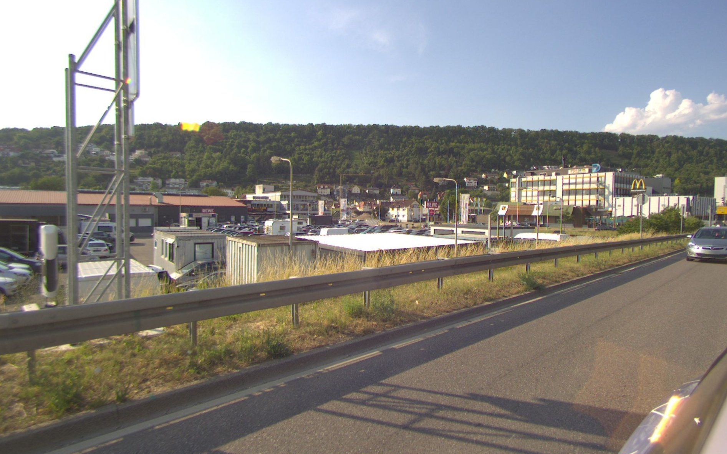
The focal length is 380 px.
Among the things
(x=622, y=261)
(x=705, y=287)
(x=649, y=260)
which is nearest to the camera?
(x=705, y=287)

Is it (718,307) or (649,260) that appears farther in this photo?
(649,260)

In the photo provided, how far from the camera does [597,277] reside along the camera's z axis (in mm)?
10642

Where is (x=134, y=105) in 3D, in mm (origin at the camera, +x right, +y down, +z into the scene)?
(-2654, -1354, 4360)

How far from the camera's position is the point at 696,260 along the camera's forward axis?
15498mm

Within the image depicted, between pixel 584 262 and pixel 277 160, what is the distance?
10.9 metres

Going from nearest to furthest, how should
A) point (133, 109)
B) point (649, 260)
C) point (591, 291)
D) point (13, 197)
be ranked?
point (133, 109) → point (591, 291) → point (649, 260) → point (13, 197)

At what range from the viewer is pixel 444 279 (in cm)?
840

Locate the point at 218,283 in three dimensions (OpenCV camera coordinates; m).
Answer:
(-2.48, 0.93, 6.52)

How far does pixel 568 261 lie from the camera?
41.2 ft

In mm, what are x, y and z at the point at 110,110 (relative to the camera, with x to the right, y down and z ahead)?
(-2865, -1276, 4265)

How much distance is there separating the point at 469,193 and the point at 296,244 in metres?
42.4

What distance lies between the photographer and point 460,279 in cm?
841

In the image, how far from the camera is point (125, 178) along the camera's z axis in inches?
173

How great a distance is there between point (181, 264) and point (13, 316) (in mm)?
7208

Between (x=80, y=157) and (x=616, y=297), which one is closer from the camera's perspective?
(x=80, y=157)

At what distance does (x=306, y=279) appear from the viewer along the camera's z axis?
761 cm

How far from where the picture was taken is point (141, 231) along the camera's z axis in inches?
2318

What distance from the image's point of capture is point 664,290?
8.66m

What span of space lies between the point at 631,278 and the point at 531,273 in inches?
123

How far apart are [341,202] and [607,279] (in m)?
66.5

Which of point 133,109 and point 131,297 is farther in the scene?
point 131,297

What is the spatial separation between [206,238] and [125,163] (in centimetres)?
1770
